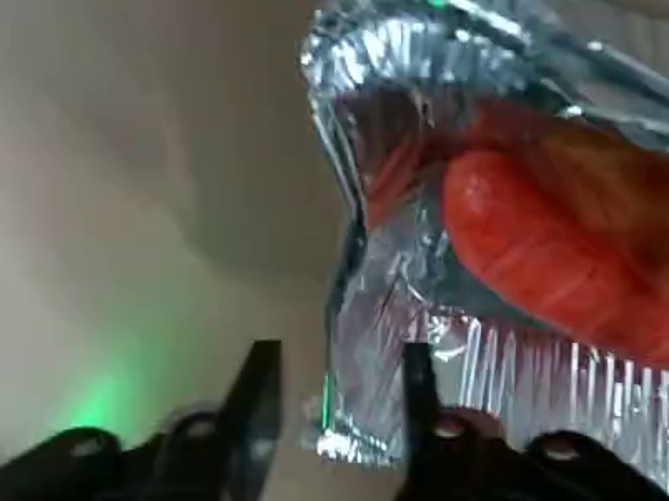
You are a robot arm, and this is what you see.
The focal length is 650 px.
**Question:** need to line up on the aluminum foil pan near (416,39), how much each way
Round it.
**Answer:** Right by 2 cm / up by 8 cm.

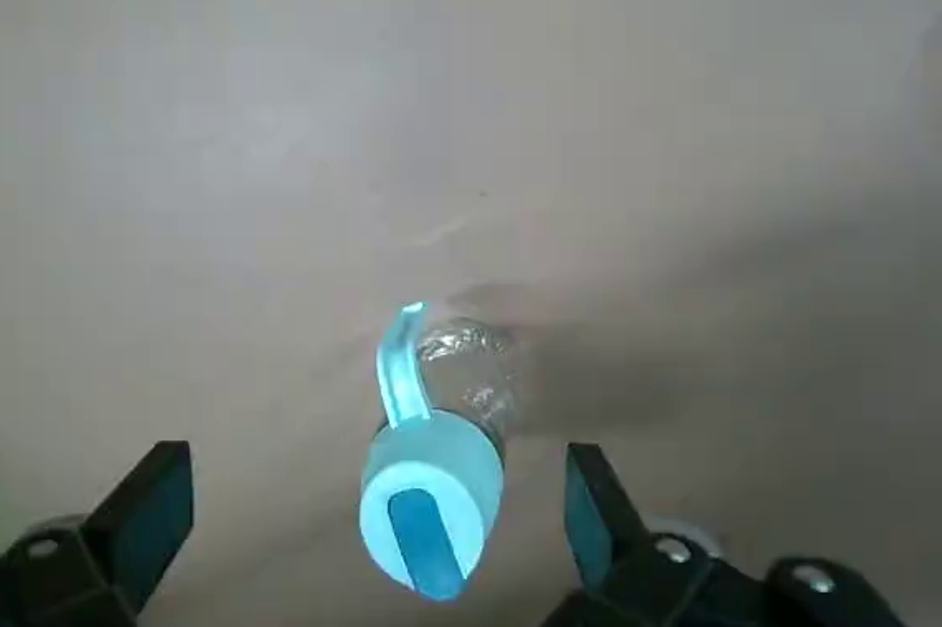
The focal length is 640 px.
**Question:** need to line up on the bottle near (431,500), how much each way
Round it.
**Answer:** Right by 1 cm / down by 7 cm.

